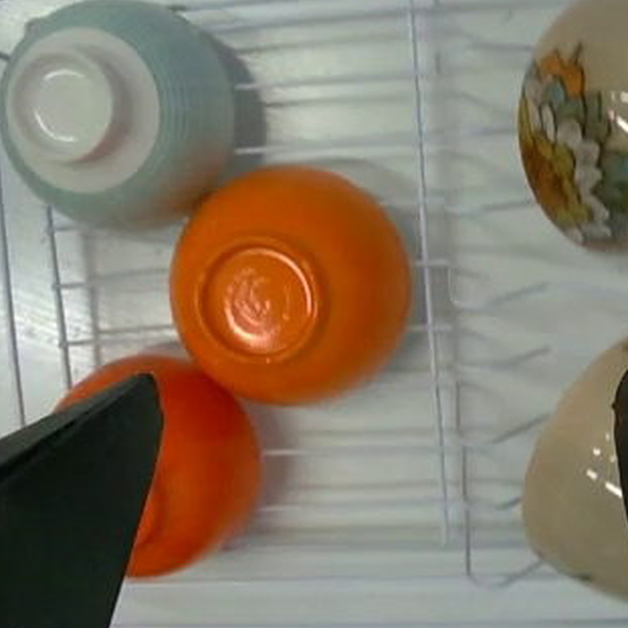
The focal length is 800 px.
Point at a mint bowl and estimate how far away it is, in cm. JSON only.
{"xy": [114, 110], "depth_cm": 32.7}
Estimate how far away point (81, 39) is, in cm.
33.4
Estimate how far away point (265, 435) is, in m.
0.418
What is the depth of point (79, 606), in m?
0.115
